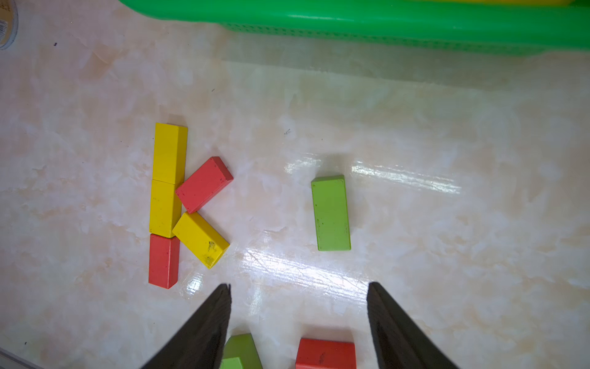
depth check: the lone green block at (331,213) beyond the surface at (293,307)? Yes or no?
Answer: No.
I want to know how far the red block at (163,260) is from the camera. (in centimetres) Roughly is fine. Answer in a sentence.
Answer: Measured from the camera, the red block at (163,260) is 25 centimetres away.
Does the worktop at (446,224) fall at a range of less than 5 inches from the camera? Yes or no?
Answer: No.
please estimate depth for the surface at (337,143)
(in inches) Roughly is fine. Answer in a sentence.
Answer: The surface at (337,143) has a depth from the camera of 8 inches.
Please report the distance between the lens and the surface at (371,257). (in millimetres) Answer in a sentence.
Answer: Relative to the camera, the surface at (371,257) sits at a depth of 213 millimetres.
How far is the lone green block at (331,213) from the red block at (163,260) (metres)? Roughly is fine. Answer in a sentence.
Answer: The Euclidean distance from the lone green block at (331,213) to the red block at (163,260) measures 0.21 metres.
